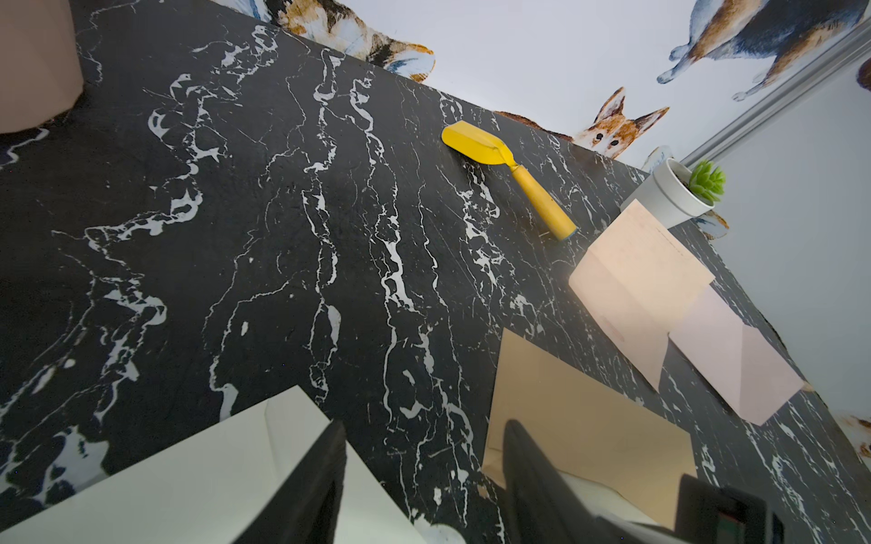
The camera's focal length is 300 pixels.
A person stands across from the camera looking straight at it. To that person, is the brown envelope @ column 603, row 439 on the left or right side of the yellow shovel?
left
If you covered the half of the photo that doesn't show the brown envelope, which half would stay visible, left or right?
right
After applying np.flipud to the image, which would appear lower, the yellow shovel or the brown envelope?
the yellow shovel
